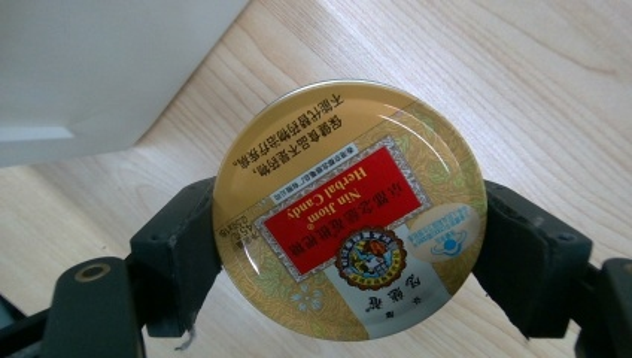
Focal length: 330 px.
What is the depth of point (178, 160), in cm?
19.1
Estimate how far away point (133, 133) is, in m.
0.176
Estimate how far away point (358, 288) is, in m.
0.081
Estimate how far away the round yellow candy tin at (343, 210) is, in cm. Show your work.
True span ≈ 6.7 cm
Opposite edges: (213, 210), (485, 210)
Apparent span = 485 - 213 = 272 px
Distance = focal length × true span / apparent span = 330 × 6.7 / 272 = 8.1 cm
